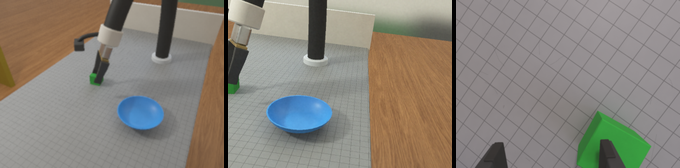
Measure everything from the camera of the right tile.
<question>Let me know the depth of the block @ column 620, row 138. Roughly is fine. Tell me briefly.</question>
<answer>5 inches from the camera.</answer>
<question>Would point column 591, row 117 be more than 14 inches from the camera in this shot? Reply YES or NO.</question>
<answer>NO</answer>
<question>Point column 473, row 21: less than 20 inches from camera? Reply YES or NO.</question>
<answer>YES</answer>
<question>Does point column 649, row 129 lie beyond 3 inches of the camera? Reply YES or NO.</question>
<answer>YES</answer>
